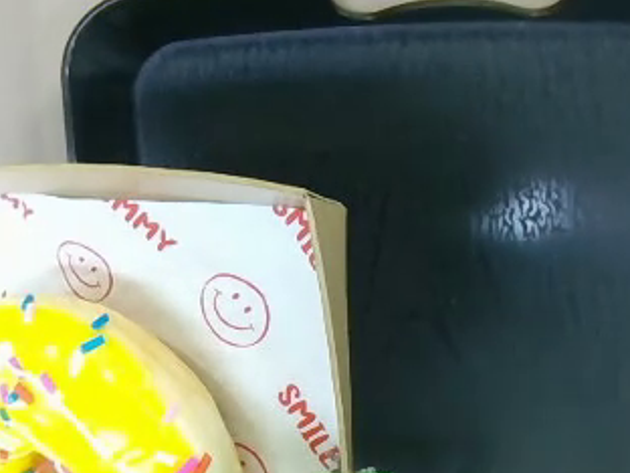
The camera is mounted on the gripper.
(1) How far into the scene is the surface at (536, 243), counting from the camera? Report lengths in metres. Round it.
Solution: 0.27 m
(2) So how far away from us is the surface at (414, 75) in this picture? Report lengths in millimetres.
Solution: 269 mm
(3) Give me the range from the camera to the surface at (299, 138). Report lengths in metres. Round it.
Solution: 0.28 m
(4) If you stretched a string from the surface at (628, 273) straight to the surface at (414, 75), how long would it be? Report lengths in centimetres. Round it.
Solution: 11 cm
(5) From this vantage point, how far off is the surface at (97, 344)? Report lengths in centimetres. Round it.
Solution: 15 cm
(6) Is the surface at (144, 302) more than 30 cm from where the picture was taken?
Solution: no
